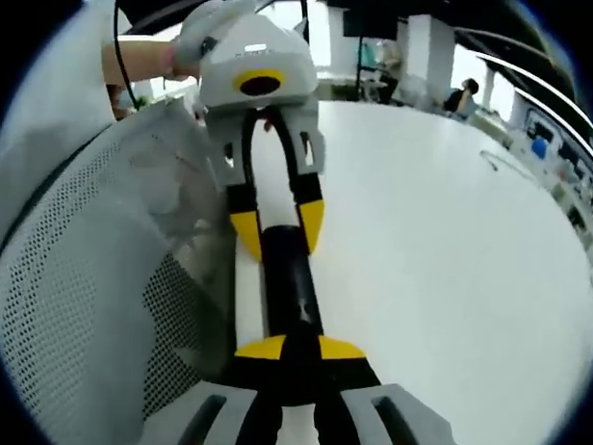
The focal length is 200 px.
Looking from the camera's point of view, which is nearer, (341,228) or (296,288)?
(296,288)

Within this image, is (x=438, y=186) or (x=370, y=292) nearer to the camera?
(x=370, y=292)

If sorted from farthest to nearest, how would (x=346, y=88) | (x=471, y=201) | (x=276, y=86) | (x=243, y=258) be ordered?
1. (x=346, y=88)
2. (x=471, y=201)
3. (x=243, y=258)
4. (x=276, y=86)

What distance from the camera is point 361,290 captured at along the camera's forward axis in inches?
6.15

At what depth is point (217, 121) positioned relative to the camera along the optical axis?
0.437 ft

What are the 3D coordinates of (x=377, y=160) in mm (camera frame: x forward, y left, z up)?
(309, -135, 105)

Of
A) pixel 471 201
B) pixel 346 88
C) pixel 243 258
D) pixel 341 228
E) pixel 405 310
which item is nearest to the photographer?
pixel 405 310

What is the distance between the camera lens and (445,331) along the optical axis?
0.118 metres

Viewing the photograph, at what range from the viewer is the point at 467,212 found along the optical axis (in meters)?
0.218

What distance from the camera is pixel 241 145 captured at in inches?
5.70

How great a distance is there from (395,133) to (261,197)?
1.221 ft

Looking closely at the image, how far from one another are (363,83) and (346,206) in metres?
2.120

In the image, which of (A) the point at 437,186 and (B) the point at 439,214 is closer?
(B) the point at 439,214

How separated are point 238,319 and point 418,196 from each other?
0.259m

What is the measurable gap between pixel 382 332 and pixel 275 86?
18.5 cm

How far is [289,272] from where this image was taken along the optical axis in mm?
155

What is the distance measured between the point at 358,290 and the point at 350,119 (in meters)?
0.463

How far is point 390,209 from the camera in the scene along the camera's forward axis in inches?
8.81

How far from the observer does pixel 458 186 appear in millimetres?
263

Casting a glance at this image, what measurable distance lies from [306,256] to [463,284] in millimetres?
164

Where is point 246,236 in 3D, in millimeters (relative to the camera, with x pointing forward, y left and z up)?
(168, 42, -12)

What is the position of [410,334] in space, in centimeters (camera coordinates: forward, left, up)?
(12.4, -9.0, -8.7)

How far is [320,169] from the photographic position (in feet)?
0.520
